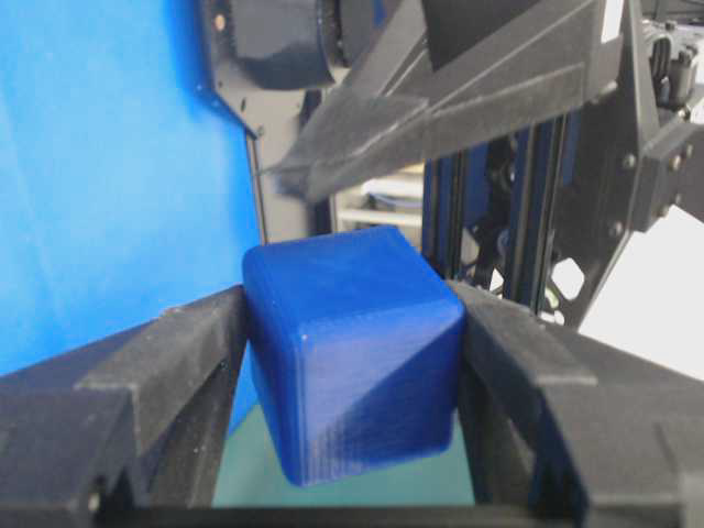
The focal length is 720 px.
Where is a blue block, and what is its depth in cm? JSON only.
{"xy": [350, 352], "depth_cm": 13.9}
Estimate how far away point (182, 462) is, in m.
0.125
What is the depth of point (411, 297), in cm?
14.5
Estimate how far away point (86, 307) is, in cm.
45.6
